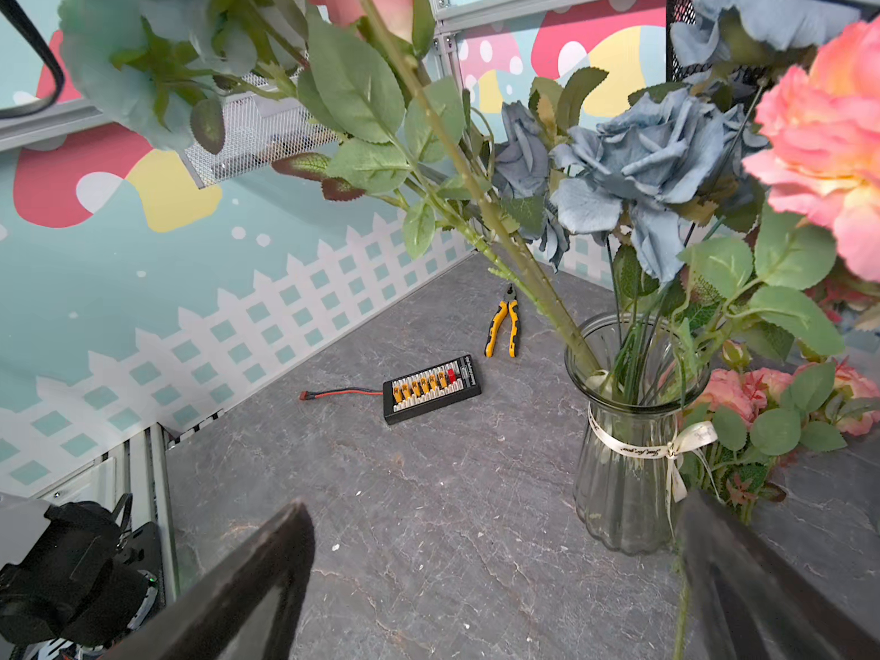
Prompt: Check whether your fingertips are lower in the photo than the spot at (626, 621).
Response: No.

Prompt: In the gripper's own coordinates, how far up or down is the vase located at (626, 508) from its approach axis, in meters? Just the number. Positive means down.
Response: 0.200

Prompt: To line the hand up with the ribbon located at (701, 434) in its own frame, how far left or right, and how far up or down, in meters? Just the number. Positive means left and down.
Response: [-0.147, 0.098]

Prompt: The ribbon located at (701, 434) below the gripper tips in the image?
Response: No.

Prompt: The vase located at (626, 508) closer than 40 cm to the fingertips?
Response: Yes.

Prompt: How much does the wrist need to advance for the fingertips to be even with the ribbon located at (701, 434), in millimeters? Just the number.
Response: 141

